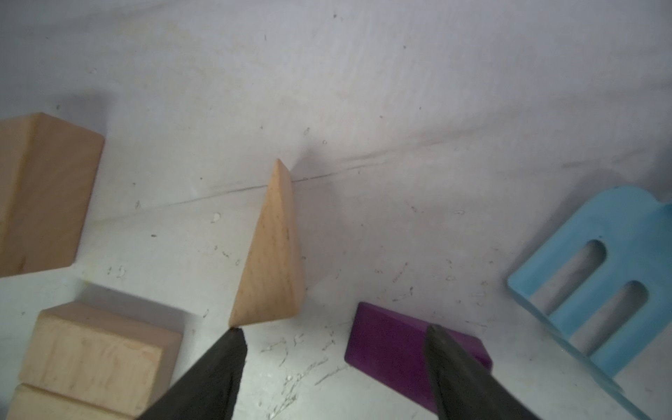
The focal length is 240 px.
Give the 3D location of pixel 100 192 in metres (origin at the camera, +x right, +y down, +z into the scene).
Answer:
(-0.123, -0.007, 0.125)

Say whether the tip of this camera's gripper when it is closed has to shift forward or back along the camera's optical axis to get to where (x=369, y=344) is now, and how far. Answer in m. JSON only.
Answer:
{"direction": "forward", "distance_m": 0.018}

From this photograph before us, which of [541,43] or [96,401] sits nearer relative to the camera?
[96,401]

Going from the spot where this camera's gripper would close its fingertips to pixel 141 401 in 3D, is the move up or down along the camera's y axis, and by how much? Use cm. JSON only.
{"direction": "down", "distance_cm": 2.9}

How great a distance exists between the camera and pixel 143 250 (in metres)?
0.122

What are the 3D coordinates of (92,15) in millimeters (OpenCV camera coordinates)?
(-135, -100, 133)

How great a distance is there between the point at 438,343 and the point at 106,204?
168 mm

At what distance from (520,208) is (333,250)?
10.2cm

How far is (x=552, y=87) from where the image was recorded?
131 millimetres

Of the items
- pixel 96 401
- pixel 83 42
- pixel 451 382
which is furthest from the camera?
pixel 83 42

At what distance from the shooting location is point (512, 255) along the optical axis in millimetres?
124

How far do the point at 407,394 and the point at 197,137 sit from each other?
15.7cm

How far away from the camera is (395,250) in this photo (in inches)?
4.86

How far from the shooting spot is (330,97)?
13.0 centimetres

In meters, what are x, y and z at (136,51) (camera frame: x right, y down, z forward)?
(-0.109, -0.080, 0.131)

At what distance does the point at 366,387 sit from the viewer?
118 mm

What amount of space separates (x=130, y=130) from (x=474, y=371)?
18.2 centimetres

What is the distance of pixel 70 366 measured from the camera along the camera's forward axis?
0.340 ft

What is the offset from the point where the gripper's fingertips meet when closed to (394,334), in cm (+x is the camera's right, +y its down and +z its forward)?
(2.9, 0.5, 1.4)

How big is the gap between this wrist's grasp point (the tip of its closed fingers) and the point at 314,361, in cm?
3.4

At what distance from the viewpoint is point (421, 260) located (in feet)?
0.404

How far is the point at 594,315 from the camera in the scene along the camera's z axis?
12.2cm

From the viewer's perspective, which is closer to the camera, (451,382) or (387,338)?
(451,382)

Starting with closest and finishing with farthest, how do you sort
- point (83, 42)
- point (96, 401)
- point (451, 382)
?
point (451, 382)
point (96, 401)
point (83, 42)

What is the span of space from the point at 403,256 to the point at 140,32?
0.608ft

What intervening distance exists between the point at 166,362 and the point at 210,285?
0.117 ft
